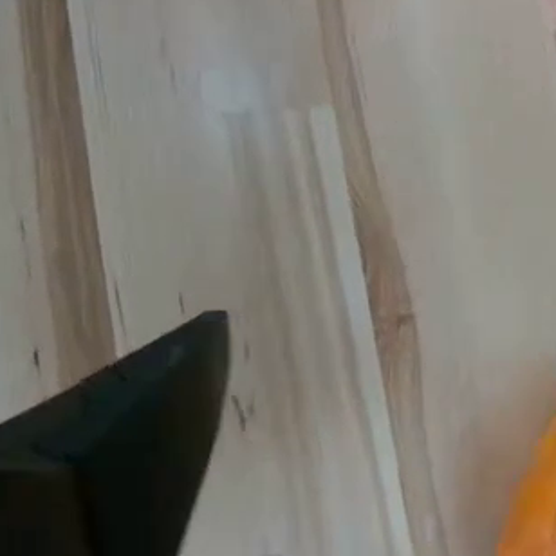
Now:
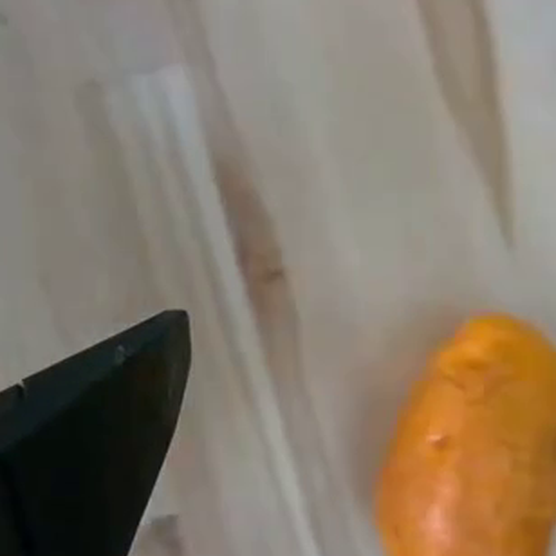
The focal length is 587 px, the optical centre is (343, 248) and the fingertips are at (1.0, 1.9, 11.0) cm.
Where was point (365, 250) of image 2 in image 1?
[494, 303]
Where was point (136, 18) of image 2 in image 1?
[290, 55]
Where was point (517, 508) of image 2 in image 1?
out of view
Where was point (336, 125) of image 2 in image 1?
[475, 177]
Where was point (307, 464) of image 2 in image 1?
[419, 514]
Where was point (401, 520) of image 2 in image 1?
out of view
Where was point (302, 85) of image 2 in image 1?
[444, 135]
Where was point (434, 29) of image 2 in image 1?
out of view
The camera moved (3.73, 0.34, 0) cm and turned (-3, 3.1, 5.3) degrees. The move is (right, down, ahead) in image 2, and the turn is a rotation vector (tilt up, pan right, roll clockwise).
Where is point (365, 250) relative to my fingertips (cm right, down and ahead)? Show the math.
Match in image 1: (494, 303)
Lens distortion: small
With the camera's turn undone = (494, 303) rotated by (3, -3.1, -5.3) degrees = (463, 259)
Parallax in x = 463 - 365 = 98 px
Pixels from centre = 463 - 343 = 120 px
Depth = (focal length * move right - pixels from centre * move ahead) / parallax = (587 * 3.73 - 120 * 0) / 98 = (2189.51 - 0) / 98 = 2189.51 / 98 = 22.3 cm
Right of the camera = (x - centre x) * depth / focal length = (365 - 343) * 22.3 / 587 = 0.8 cm
Down from the camera = (y - centre y) * depth / focal length = (250 - 248) * 22.3 / 587 = 0.1 cm
From the fingertips = (right, down, depth) - fingertips = (0.8, 0.1, 22.3) - (1.0, 1.9, 11.0) = (-0.2, -1.8, 11.3) cm
Is that point where the fingertips would close? no
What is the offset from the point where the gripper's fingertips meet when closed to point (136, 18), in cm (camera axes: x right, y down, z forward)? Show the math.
Match in image 1: (290, 55)
Lens distortion: small
With the camera's turn undone = (290, 55) rotated by (3, -3.1, -5.3) degrees = (237, 26)
Parallax in x = 237 - 136 = 101 px
Pixels from centre = 237 - 343 = -106 px
Depth = (focal length * move right - pixels from centre * move ahead) / parallax = (587 * 3.73 - (-106) * 0) / 101 = (2189.51 - 0) / 101 = 2189.51 / 101 = 21.7 cm
Right of the camera = (x - centre x) * depth / focal length = (136 - 343) * 21.7 / 587 = -7.7 cm
Down from the camera = (y - centre y) * depth / focal length = (18 - 248) * 21.7 / 587 = -8.5 cm
From the fingertips = (right, down, depth) - fingertips = (-7.7, -8.5, 21.7) - (1.0, 1.9, 11.0) = (-8.7, -10.4, 10.7) cm
Is that point where the fingertips would close? no
